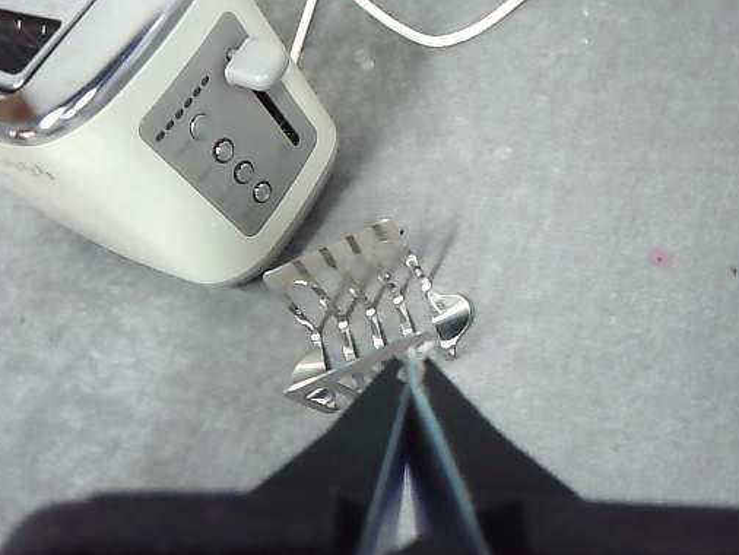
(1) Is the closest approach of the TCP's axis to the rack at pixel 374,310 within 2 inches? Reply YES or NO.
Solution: NO.
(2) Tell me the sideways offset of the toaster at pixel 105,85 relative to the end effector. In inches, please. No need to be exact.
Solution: Left: 6 inches.
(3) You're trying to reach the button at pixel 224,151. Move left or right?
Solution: Left.
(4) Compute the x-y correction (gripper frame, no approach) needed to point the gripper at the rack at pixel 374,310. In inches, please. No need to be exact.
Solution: Left: 1 inch, then down: 4 inches.
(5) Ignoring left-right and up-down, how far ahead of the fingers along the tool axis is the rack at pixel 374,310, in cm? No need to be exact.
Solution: Roughly 25 centimetres.
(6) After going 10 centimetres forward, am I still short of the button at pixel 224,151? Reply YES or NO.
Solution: YES.
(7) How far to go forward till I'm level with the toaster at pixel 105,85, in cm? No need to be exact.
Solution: Roughly 19 centimetres.
